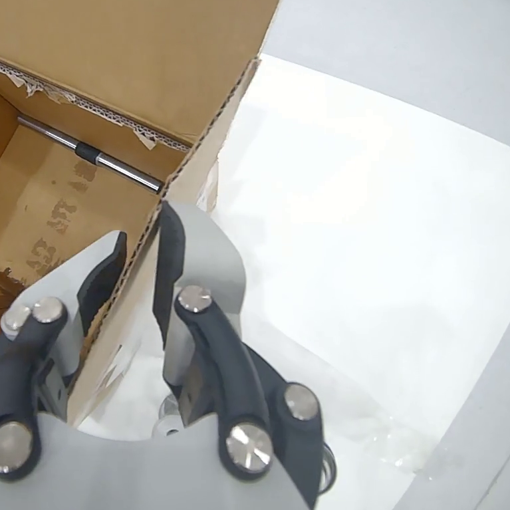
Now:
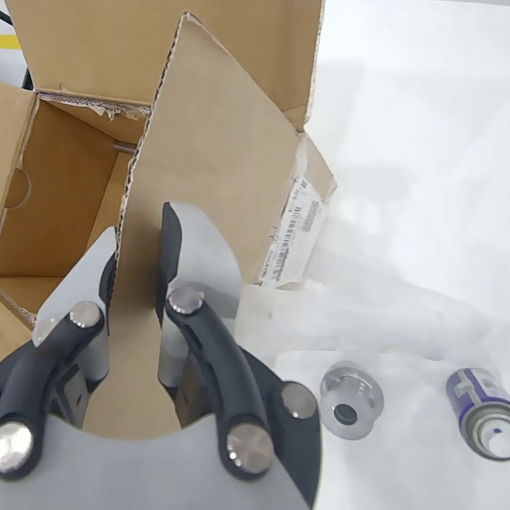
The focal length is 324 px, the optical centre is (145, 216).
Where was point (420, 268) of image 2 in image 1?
[263, 300]
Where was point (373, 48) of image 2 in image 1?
[261, 93]
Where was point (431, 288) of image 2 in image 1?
[269, 319]
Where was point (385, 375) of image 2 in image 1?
hidden
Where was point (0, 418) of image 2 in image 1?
on the gripper
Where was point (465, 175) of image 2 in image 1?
[312, 221]
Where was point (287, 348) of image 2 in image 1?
[134, 368]
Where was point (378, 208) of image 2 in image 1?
[238, 239]
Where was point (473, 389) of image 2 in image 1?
hidden
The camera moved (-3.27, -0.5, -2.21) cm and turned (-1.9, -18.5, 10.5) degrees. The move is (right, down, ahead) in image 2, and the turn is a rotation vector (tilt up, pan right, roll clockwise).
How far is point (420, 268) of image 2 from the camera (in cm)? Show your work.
In image 1: (263, 300)
Lens distortion: too large to triangulate
Depth by eye: about 31.2 cm
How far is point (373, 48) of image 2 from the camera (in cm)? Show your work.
In image 1: (261, 93)
Lens distortion: too large to triangulate
Depth by eye: about 34.6 cm
